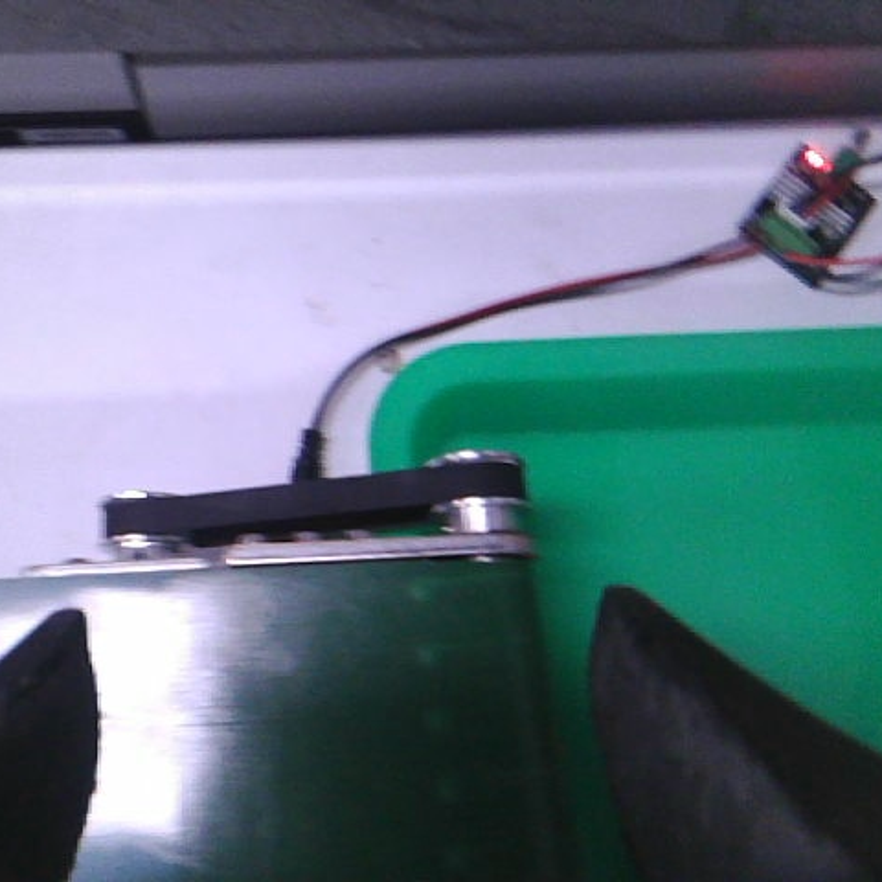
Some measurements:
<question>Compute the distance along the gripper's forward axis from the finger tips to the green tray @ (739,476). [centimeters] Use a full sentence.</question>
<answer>The along-axis distance from the fingertips to the green tray @ (739,476) works out to 18.2 centimeters.</answer>
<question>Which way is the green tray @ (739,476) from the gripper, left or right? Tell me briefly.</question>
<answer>The green tray @ (739,476) is positioned to the gripper's right.</answer>
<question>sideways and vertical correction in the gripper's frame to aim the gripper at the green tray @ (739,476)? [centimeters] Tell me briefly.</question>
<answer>You'd move 13.1 centimeters to the right and 5.4 centimeters down.</answer>
